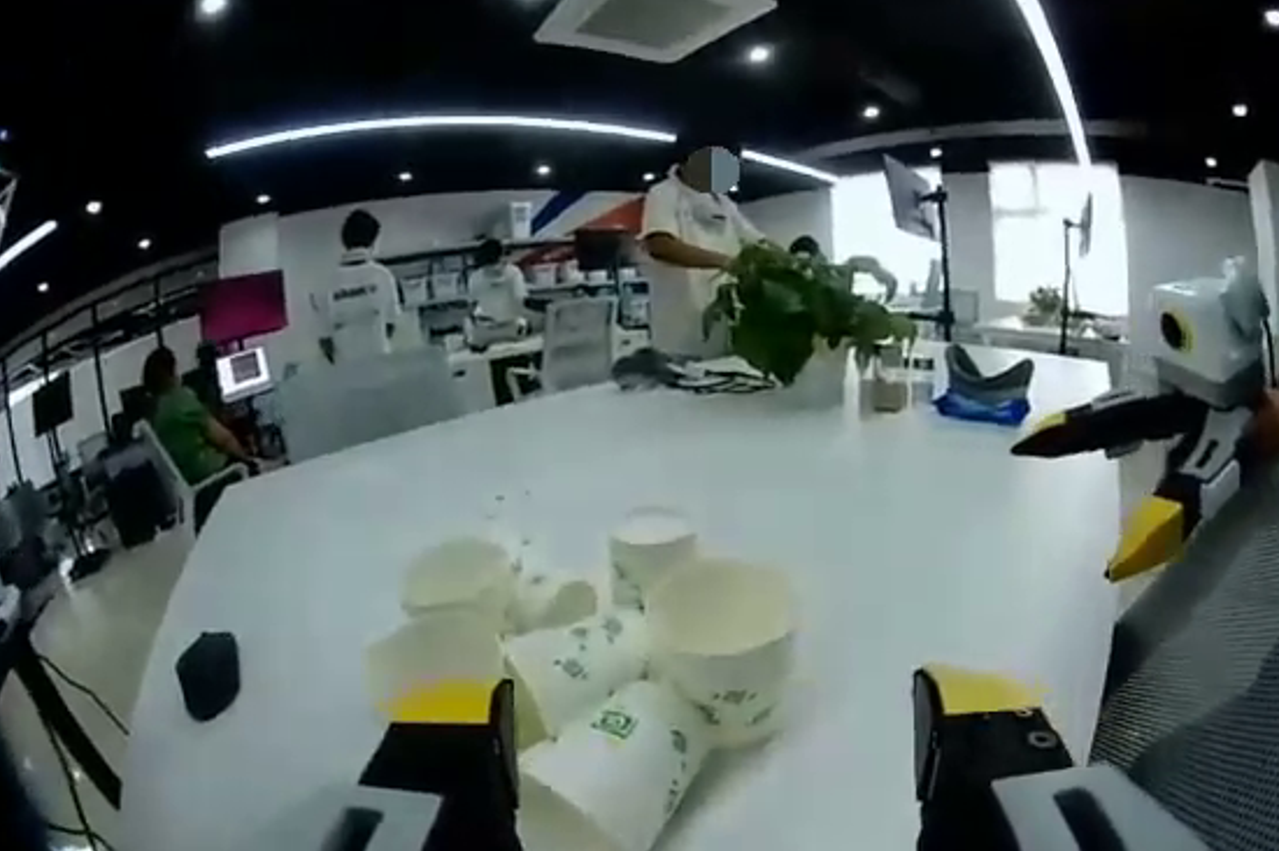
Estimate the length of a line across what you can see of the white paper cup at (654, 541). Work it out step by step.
Actual size: about 6.0 cm
Edges: (613, 581), (682, 515)
Size in the image = sqrt((682 - 613)^2 + (581 - 515)^2) = 95 px
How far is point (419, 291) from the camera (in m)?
3.88
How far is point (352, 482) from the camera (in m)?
0.68
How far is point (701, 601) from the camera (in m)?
0.23
